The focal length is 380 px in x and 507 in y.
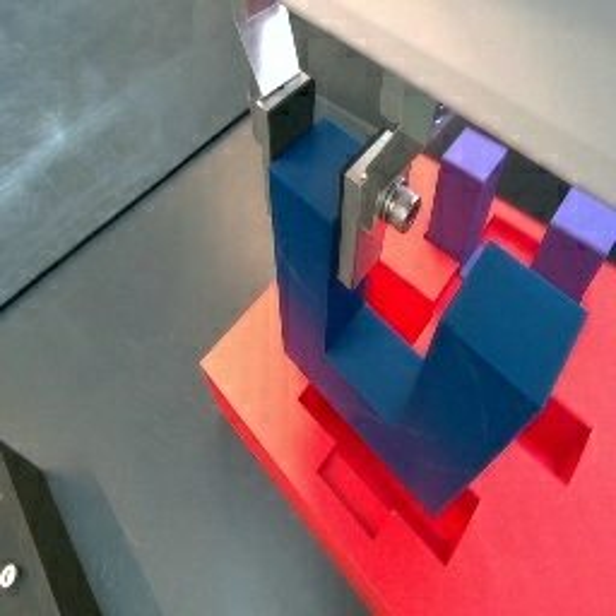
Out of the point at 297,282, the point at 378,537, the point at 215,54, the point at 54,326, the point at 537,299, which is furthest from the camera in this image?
the point at 215,54

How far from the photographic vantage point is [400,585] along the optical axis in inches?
7.15

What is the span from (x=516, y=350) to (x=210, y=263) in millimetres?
302

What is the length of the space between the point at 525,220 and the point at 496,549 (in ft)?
0.610

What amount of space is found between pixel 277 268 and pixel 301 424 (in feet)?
0.282

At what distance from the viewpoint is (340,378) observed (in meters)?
0.183

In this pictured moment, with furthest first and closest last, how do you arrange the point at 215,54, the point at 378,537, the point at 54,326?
the point at 215,54, the point at 54,326, the point at 378,537

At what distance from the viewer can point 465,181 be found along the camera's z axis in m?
0.236

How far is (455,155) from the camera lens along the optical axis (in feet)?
0.787

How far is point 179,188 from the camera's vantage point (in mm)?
420

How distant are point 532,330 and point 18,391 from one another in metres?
0.374

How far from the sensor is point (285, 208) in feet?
0.463

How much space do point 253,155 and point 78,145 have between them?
18.4 centimetres

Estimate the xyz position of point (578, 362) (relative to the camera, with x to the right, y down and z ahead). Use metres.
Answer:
(0.170, 0.025, 0.227)

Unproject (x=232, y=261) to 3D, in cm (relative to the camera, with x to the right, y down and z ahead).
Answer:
(-6.6, -3.4, 36.2)

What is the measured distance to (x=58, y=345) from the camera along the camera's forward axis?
33.4 cm

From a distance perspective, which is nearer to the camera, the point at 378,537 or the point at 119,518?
the point at 378,537

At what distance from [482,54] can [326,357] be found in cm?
13.2

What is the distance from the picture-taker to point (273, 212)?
0.489 feet

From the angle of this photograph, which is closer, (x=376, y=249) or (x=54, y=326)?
(x=376, y=249)

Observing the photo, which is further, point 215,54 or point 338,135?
point 215,54

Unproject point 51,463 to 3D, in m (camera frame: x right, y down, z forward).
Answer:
(-0.190, 0.089, 0.283)

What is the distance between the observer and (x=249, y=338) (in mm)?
255
